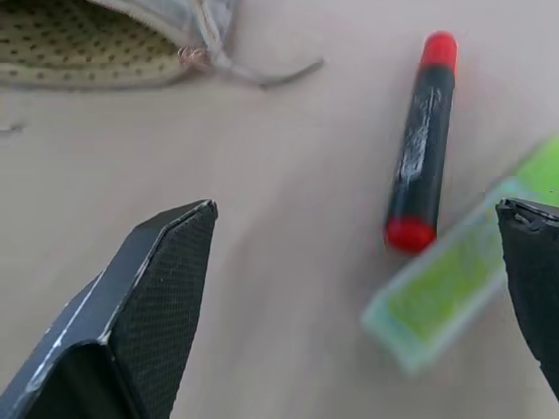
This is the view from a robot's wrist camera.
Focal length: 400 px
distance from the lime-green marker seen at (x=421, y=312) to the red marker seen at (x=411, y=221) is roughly 3 centimetres
